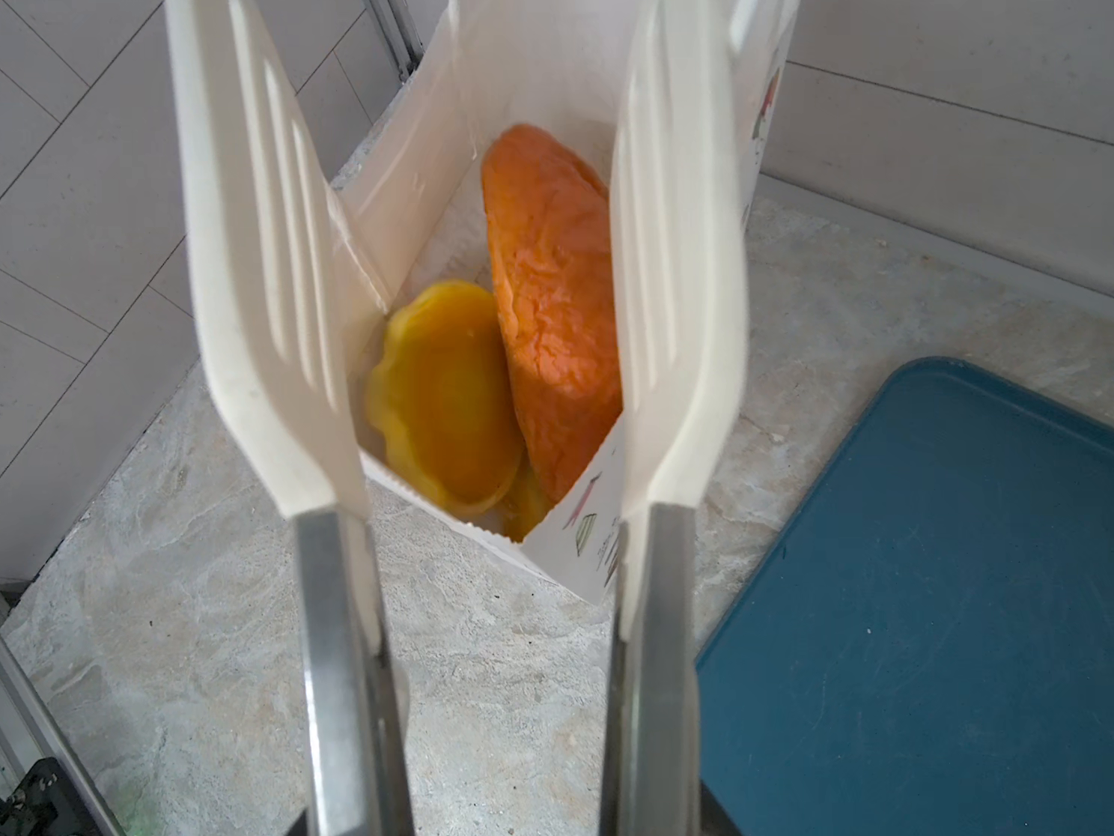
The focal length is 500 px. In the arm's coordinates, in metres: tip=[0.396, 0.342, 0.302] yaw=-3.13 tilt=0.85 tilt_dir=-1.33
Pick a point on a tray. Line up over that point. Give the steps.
Tray: at (975, 608)
Spot straight below the gripper: (600, 694)
Gap right in the picture ≈ 0.228 m
Gap up in the picture ≈ 0.045 m
Picture right, in the arm's axes = (cos(yaw), sin(yaw)) = (cos(-3.13), sin(-3.13)) = (-1.000, -0.012)
Picture up, in the arm's axes = (-sin(yaw), cos(yaw)) = (0.012, -1.000)
Move = gap right · picture right + gap up · picture up = 0.228 · (-1.000, -0.012) + 0.045 · (0.012, -1.000) = (-0.227, -0.048) m
New position = tip + move = (0.396, 0.342) + (-0.227, -0.048) = (0.169, 0.294) m
Distance to move = √((-0.227)² + (-0.048)²) = 0.232 m
Lined up before moving (within 0.02 m)? 0.232 ≥ 0.02, so no
